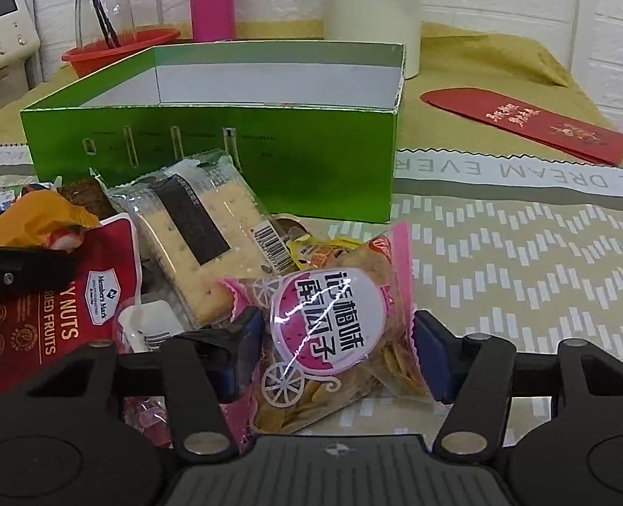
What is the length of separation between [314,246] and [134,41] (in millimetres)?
525

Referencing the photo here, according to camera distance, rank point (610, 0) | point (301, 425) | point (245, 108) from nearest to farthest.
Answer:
point (301, 425) < point (245, 108) < point (610, 0)

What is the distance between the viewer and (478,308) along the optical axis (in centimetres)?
20.1

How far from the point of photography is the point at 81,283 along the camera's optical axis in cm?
18.7

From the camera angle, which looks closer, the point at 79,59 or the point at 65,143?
the point at 65,143

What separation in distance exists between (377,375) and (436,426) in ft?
0.107

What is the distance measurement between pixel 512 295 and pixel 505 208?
0.086 m

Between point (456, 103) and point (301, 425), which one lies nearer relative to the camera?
point (301, 425)

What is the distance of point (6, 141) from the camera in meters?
0.423

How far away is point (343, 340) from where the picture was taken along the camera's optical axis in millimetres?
130

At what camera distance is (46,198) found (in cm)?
18.5

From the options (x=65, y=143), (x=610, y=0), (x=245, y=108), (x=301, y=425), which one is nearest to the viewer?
(x=301, y=425)

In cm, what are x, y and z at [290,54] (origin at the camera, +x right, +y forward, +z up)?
(-2.3, 40.8, 19.7)

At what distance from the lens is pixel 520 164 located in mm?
317

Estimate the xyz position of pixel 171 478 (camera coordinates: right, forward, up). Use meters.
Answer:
(-0.020, 0.053, -0.031)

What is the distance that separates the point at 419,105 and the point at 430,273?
27.9 centimetres

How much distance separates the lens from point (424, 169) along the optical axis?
12.37 inches

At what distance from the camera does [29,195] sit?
7.37 inches

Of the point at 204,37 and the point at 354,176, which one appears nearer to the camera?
the point at 354,176

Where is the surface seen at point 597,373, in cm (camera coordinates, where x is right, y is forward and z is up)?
(5.7, 7.4, -2.6)

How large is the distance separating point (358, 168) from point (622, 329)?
0.167 meters

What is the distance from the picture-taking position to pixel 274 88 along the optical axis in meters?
0.433

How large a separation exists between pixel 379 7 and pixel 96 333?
1.568 feet
